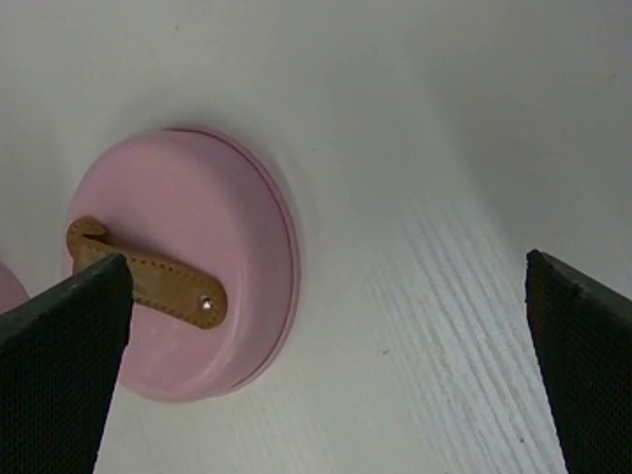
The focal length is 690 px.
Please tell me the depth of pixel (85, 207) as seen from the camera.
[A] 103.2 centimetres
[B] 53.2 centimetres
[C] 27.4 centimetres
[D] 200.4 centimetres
C
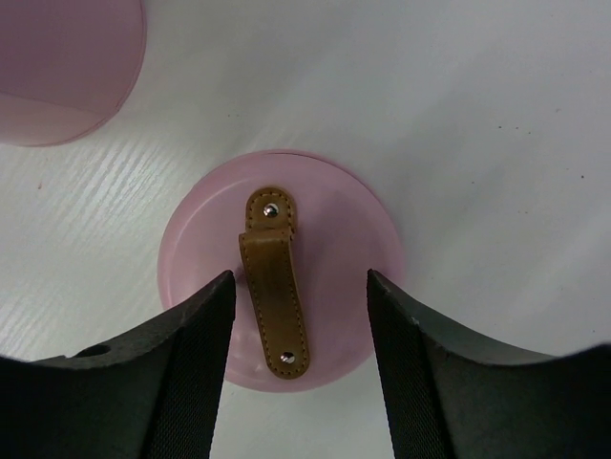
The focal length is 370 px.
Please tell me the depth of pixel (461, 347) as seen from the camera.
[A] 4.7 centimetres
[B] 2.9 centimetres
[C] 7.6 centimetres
C
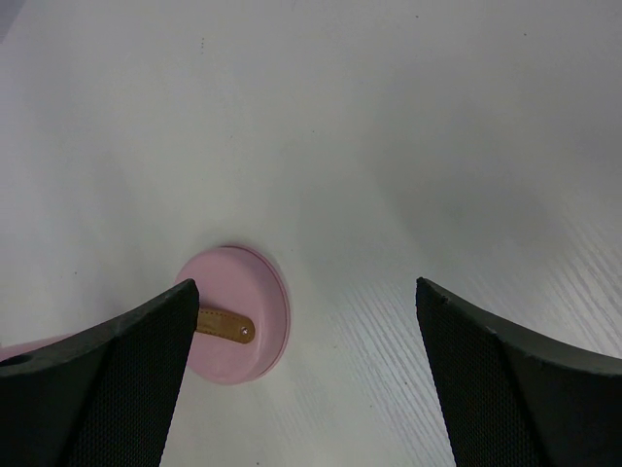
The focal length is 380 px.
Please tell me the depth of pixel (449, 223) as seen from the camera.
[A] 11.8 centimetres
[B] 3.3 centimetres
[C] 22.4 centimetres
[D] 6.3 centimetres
C
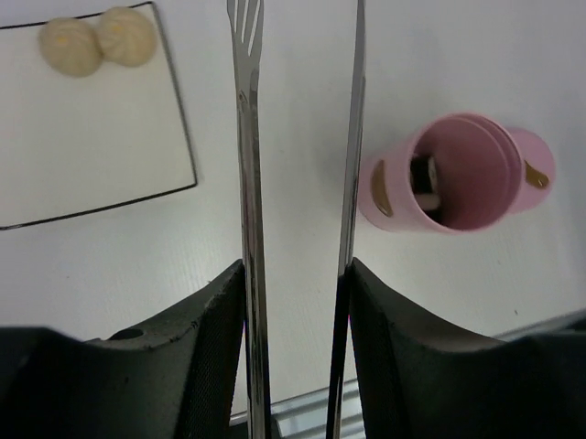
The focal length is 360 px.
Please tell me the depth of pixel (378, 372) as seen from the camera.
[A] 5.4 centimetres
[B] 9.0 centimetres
B
